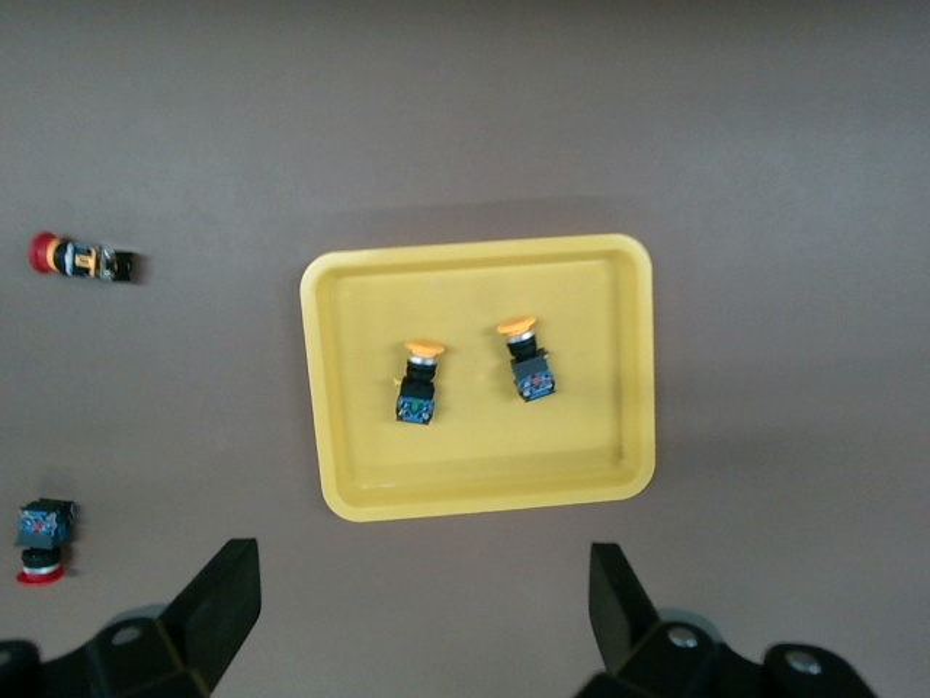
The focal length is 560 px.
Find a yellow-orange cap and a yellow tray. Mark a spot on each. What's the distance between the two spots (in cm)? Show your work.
Yellow-orange cap: pixel (518, 326), depth ≈ 53.3 cm
Yellow tray: pixel (496, 451), depth ≈ 57.6 cm
Difference in the image plane ≈ 12.7 cm
Depth difference = 57.6 − 53.3 = 4.3 cm
Straight-line distance = √(difference in the image plane² + depth difference²) = √(12.7² + 4.3²) = 13.4 cm
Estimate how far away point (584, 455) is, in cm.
58.1
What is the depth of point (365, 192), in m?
0.533
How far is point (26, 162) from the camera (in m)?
0.517
